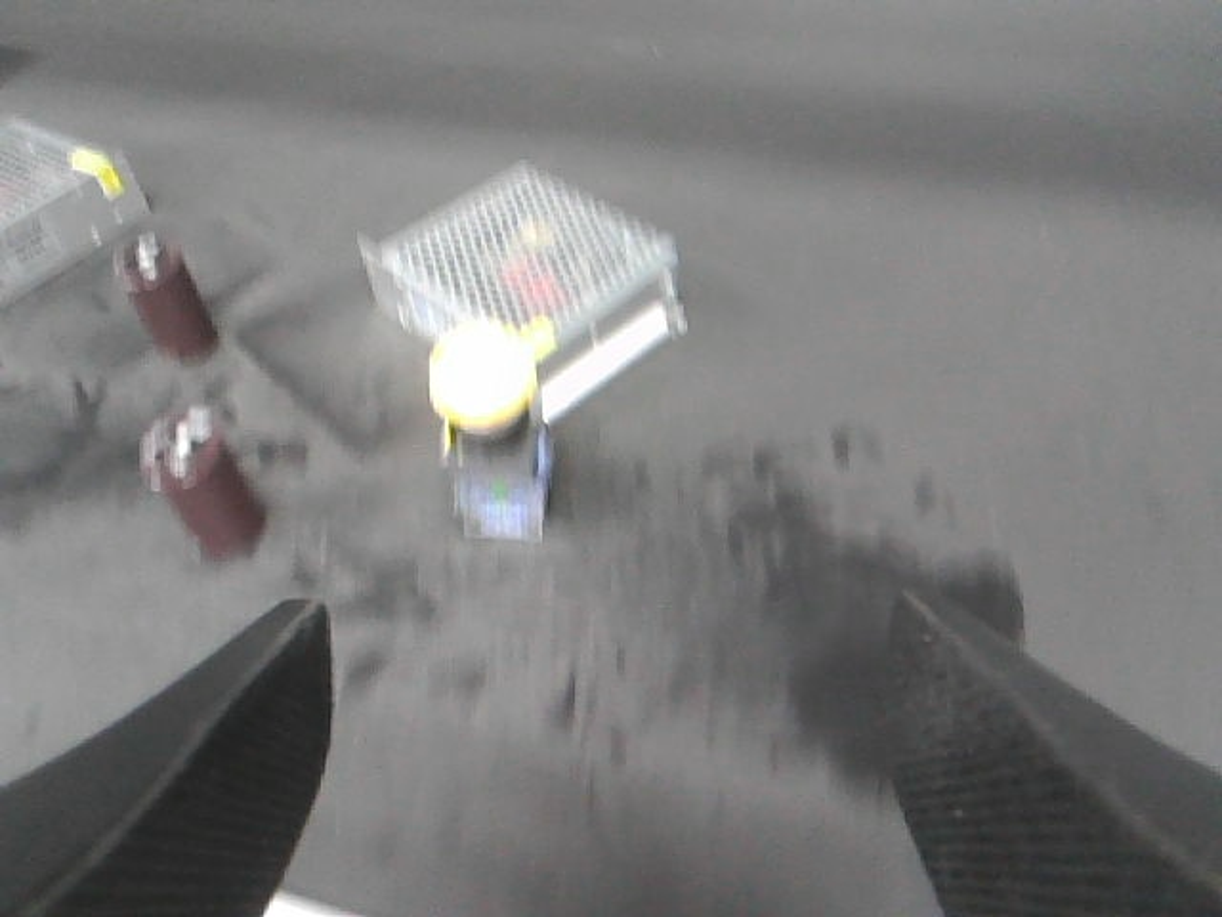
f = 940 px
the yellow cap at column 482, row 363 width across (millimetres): 38
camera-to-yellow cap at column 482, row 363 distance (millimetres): 344
